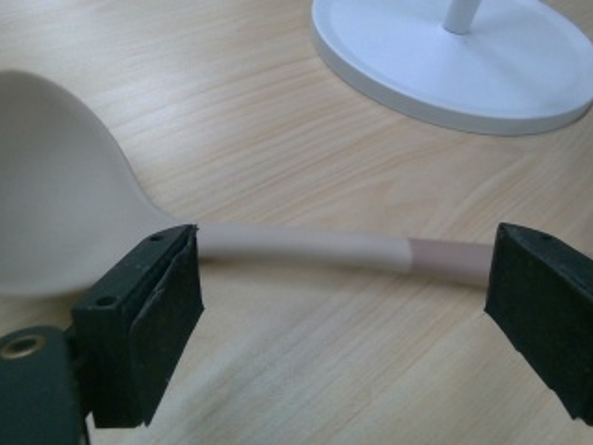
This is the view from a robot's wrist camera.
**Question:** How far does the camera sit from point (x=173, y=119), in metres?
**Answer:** Roughly 0.211 m

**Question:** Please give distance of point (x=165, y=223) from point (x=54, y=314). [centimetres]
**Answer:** Roughly 5.1 cm

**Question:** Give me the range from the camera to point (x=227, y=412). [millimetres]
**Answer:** Roughly 129 mm

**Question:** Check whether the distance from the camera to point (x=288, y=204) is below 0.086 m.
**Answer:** No

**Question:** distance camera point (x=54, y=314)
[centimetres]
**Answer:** Roughly 13.4 cm

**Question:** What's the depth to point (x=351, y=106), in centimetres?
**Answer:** Roughly 23.2 cm

